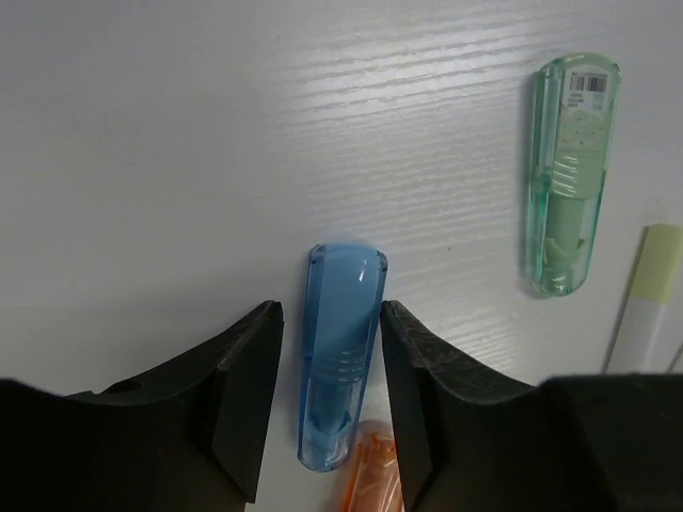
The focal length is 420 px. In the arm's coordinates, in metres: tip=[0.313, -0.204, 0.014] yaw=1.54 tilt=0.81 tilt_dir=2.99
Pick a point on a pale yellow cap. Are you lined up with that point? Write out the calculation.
Pale yellow cap: pixel (655, 276)
Where the gripper would land if lowered straight down: (328, 307)
Error right in the picture ≈ 0.127 m
Error up in the picture ≈ 0.008 m
Picture right, in the arm's axes = (cos(yaw), sin(yaw)) = (cos(1.54), sin(1.54)) = (0.031, 1.000)
Picture up, in the arm's axes = (-sin(yaw), cos(yaw)) = (-1.000, 0.031)
Move = error right * picture right + error up * picture up = 0.127 * (0.031, 1.000) + 0.008 * (-1.000, 0.031) = (-0.004, 0.127) m
Goal = tip + move = (0.313, -0.204) + (-0.004, 0.127) = (0.309, -0.077) m
Distance to move = sqrt((-0.004)^2 + 0.127^2) = 0.127 m
Lined up (within 0.02 m)? 0.127 >= 0.02, so no
